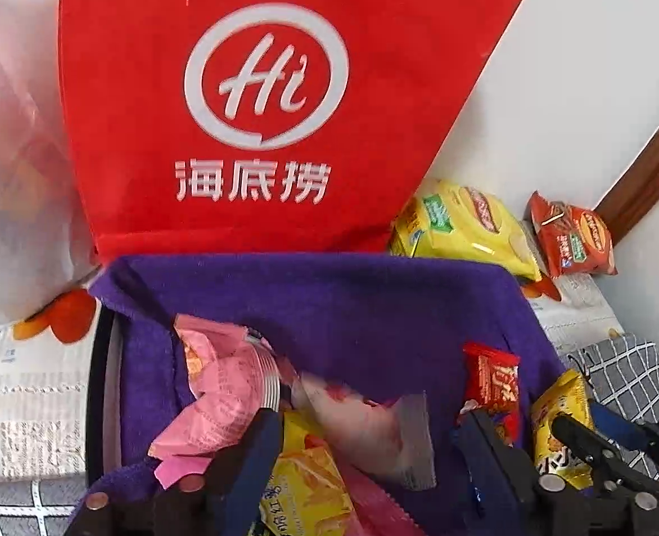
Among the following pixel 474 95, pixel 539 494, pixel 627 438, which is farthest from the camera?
pixel 474 95

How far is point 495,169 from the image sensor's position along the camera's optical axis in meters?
0.38

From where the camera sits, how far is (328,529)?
97 mm

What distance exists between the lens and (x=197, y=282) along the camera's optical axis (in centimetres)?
22.5

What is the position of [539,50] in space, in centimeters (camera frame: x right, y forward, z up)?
(19.7, 25.2, 23.4)

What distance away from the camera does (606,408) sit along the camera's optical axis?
16.5 centimetres

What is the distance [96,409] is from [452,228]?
1.007ft

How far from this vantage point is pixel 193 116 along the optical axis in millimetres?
163

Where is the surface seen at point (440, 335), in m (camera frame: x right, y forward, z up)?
(0.087, 0.259, -0.052)

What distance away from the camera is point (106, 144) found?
15.6 cm

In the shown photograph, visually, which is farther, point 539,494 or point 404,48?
point 404,48

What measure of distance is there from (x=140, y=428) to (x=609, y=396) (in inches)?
16.64

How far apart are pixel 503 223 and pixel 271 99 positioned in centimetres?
28.7

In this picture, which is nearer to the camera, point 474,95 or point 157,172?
point 157,172

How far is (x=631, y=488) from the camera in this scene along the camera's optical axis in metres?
0.10

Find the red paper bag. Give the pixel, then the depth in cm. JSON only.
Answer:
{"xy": [265, 104], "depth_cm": 16.8}

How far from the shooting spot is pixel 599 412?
0.17m

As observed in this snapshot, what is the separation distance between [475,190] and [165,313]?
13.15 inches
